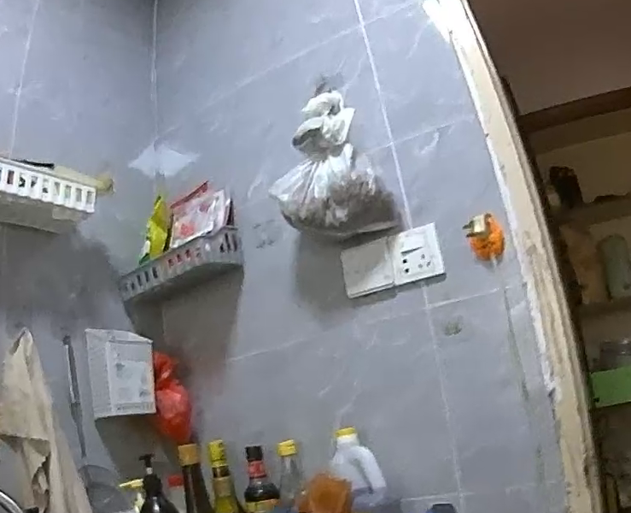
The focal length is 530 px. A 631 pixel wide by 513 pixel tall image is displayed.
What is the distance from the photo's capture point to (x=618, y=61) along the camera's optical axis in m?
1.846

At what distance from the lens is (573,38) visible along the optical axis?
6.152 ft

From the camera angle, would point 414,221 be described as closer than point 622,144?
Yes

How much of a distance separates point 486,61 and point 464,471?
0.710 meters

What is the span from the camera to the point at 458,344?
78.3 cm

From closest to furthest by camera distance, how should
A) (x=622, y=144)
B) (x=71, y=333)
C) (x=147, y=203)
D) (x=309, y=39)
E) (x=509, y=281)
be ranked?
(x=509, y=281), (x=71, y=333), (x=309, y=39), (x=147, y=203), (x=622, y=144)

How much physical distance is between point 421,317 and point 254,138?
0.528 metres

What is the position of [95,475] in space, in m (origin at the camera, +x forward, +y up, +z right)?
(0.835, -0.375, -0.410)

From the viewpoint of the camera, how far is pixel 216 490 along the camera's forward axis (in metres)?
0.819

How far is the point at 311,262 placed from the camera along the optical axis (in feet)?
3.120

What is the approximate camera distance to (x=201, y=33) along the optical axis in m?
1.280

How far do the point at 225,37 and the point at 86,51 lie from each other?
346mm

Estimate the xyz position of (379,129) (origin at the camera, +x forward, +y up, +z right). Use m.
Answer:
(0.936, 0.234, 0.111)

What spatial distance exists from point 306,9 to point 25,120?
639 mm

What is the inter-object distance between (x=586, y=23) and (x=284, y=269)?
170.4cm

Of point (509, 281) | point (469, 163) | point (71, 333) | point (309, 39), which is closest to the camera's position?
point (509, 281)

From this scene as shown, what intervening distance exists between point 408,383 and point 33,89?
3.212 feet

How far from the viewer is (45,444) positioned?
722 mm

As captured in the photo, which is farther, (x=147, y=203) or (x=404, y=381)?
(x=147, y=203)

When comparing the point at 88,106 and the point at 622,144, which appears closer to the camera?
the point at 88,106

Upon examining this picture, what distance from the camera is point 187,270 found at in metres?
0.972

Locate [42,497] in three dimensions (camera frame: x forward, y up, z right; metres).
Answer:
(0.695, -0.354, -0.449)

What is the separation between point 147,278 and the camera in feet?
3.328
